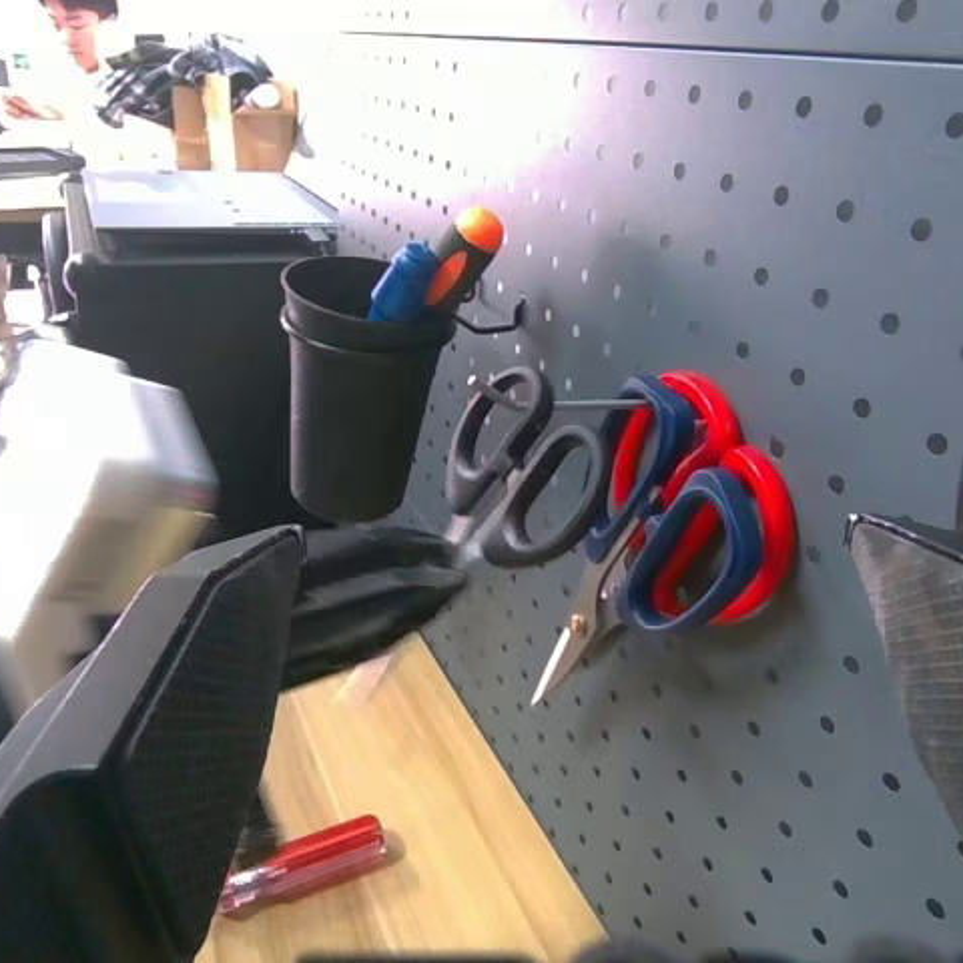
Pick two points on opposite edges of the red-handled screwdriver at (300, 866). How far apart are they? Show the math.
Actual size ≈ 2.7 cm
Endpoints: (291, 840), (309, 891)
Size in the image = √((309 - 291)² + (891 - 840)²) = 54 px
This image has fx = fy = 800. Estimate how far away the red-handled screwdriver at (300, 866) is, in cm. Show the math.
Distance = focal length × actual size / size in the image = 800 × 2.7 / 54 = 40.0 cm
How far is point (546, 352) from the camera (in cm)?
41.4
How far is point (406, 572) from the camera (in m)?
0.227
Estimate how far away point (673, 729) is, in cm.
37.3
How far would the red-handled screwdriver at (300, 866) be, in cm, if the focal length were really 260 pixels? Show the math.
Distance = focal length × actual size / size in the image = 260 × 2.7 / 54 = 13.0 cm
